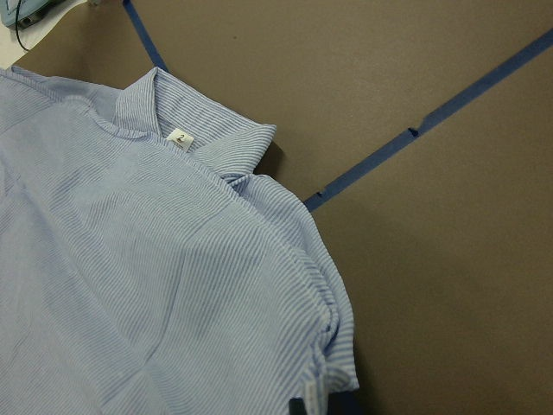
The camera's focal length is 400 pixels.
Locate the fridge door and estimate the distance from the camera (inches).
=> No fridge door visible.
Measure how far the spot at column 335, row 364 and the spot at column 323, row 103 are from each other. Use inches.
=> 7.8
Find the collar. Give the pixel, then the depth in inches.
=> column 148, row 104, 14.0 in
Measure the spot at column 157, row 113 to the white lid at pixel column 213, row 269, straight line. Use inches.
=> Not in the image.
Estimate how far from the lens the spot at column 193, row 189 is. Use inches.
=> 10.9
